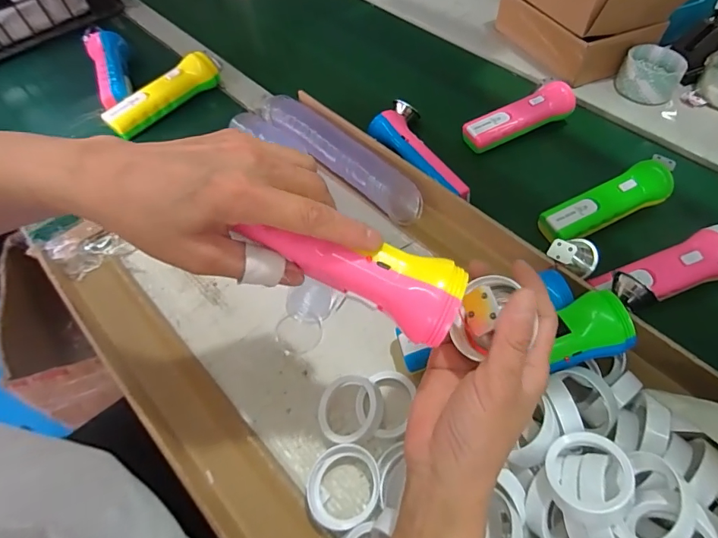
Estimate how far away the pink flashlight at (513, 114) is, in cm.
59.4
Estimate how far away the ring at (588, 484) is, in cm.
28.4
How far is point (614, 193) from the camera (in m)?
0.481
